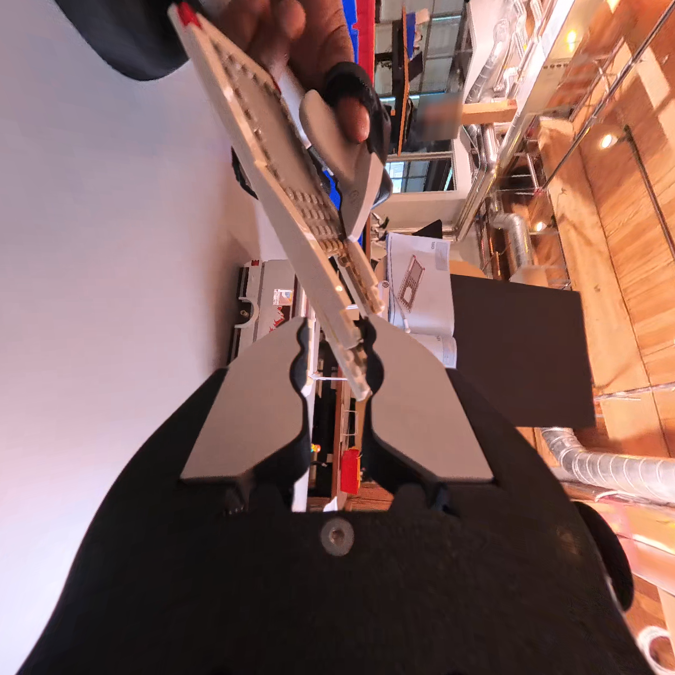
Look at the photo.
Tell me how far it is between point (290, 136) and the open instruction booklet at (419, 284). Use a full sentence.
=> From point (290, 136) to the open instruction booklet at (419, 284) it is 42.2 cm.
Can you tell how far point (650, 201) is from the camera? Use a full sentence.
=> As far as I can tell, point (650, 201) is 266.3 cm from the camera.
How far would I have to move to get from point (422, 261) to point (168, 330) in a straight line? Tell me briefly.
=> The estimated distance from point (168, 330) to point (422, 261) is 46.3 cm.
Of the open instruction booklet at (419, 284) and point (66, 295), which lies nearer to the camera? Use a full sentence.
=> When the open instruction booklet at (419, 284) and point (66, 295) are compared by distance to the camera, the closer is point (66, 295).
